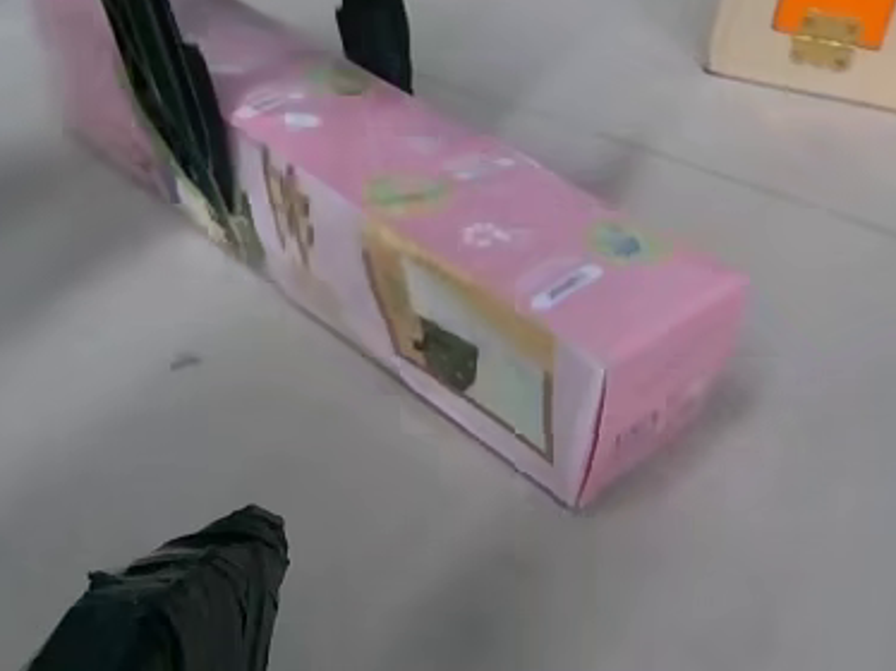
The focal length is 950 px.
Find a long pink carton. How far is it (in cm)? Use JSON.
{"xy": [549, 322], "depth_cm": 20.7}
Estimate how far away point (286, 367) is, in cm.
26.1
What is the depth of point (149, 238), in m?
0.30
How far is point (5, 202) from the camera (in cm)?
30.5
